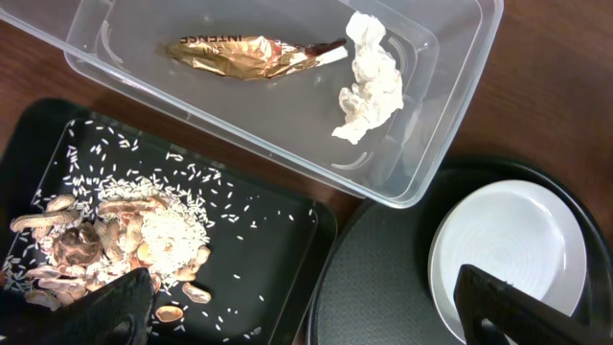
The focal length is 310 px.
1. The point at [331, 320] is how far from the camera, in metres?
about 0.32 metres
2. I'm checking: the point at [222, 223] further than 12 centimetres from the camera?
yes
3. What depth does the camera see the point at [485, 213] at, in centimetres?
about 34 centimetres
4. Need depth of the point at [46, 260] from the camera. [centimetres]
about 27 centimetres
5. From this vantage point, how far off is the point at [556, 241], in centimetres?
about 35 centimetres
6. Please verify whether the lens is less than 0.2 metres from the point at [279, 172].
no
